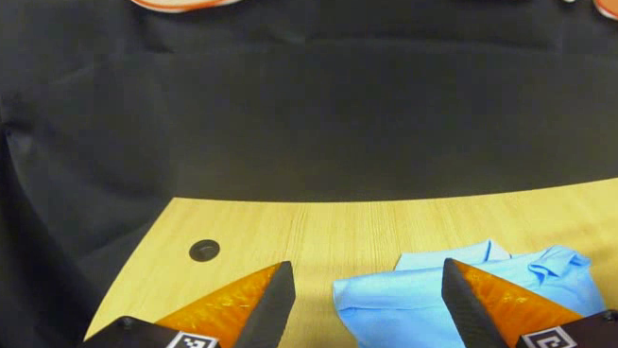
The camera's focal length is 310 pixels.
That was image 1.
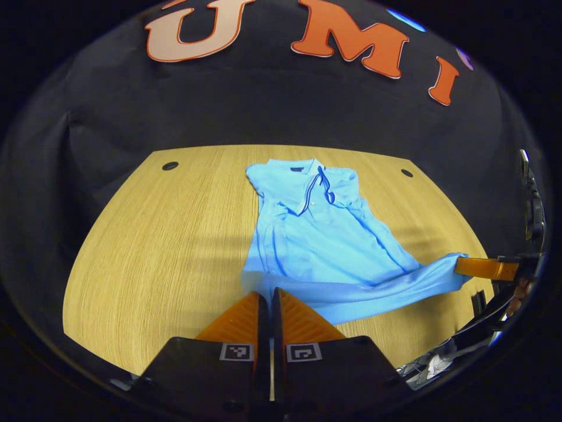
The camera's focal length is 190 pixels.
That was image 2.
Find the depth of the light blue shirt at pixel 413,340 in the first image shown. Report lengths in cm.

28.6

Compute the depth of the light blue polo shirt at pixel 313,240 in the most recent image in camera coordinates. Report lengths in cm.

32.8

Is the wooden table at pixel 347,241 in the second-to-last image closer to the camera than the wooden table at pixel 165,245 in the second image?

no

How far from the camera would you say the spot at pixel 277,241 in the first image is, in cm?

48.5

